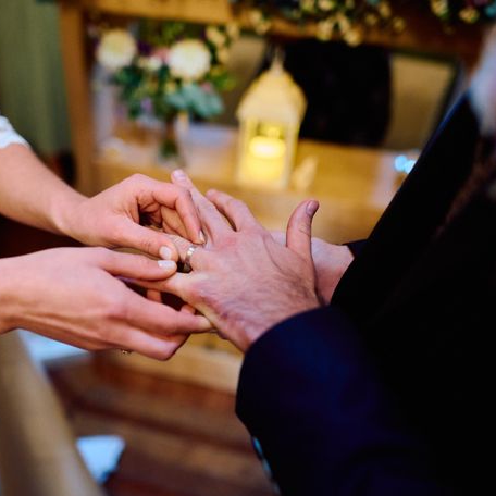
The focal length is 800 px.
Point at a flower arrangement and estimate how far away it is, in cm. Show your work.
Location: (169, 71)
Endpoints: (97, 60), (233, 82)
Span in the image = √((233 − 97)² + (82 − 60)²) = 138 px
Physical span ≈ 25.0 cm
Distance from the camera = focal length × physical span / span in the image = 800 × 25.0 / 138 = 144.9 cm
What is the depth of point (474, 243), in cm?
66.4
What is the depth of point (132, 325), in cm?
81.0
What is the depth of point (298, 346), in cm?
73.9
